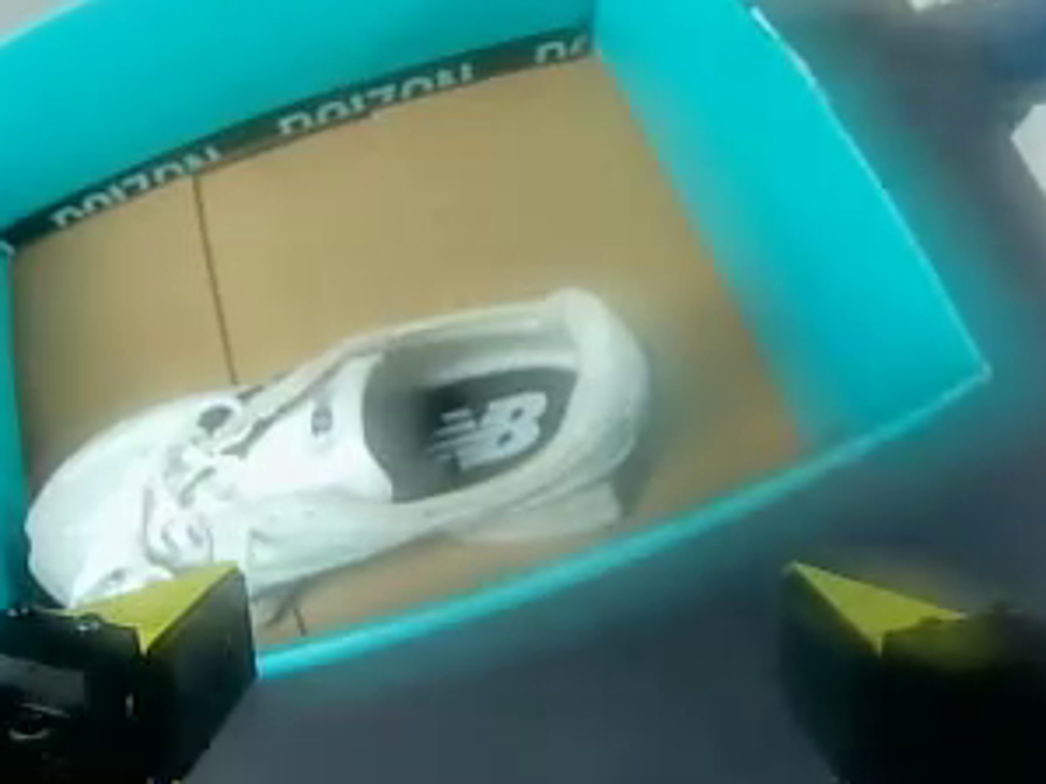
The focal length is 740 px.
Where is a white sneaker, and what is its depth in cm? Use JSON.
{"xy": [481, 425], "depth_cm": 29.5}
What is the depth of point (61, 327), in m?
0.366
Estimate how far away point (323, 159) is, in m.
0.406
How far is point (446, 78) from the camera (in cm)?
41.0
